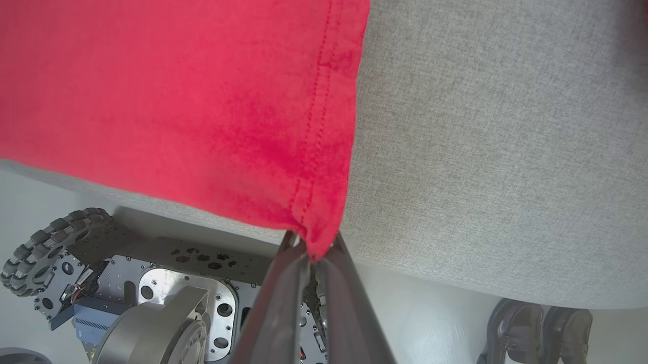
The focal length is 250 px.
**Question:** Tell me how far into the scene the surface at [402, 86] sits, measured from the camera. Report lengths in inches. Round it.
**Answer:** About 5 in.

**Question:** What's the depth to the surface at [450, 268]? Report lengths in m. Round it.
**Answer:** About 0.16 m.

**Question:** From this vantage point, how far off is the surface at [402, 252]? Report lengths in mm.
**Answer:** About 156 mm.

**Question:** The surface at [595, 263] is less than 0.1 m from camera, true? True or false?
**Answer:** False.

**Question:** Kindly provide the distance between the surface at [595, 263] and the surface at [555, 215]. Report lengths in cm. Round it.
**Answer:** About 5 cm.

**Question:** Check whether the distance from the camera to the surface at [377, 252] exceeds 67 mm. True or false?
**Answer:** True.

